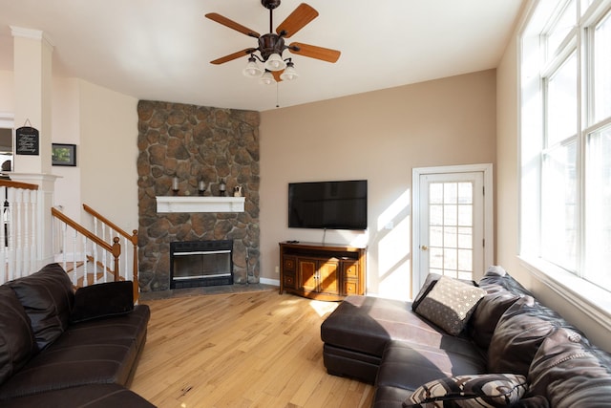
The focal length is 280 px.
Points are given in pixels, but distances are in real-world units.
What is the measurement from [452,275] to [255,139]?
3.93m

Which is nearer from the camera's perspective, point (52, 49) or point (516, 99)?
point (516, 99)

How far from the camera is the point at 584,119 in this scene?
1653mm

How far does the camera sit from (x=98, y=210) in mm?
4168

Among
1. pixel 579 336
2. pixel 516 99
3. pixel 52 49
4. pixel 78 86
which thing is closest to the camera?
pixel 579 336

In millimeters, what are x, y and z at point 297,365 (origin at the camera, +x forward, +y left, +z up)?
(2500, 73, -1456)

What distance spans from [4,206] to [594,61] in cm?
444

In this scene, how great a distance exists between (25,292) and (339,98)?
4309 millimetres

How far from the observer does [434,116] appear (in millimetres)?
3879

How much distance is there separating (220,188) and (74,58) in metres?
2.51

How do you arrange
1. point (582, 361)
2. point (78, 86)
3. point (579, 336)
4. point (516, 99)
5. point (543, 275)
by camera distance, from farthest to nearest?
1. point (78, 86)
2. point (516, 99)
3. point (543, 275)
4. point (579, 336)
5. point (582, 361)

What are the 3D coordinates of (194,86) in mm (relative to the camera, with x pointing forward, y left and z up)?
(4109, 1650, 1742)

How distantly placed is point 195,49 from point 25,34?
163cm

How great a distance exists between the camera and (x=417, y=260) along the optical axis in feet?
12.9

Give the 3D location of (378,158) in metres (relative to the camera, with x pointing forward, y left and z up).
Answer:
(4.24, -1.12, 0.70)

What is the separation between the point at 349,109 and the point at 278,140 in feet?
4.61

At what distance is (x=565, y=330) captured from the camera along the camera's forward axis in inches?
49.3

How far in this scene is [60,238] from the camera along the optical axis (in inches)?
152

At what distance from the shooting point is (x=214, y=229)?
4969 millimetres

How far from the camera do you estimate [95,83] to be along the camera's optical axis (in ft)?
13.3

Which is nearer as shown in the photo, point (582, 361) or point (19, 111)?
point (582, 361)

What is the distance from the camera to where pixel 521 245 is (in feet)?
8.20
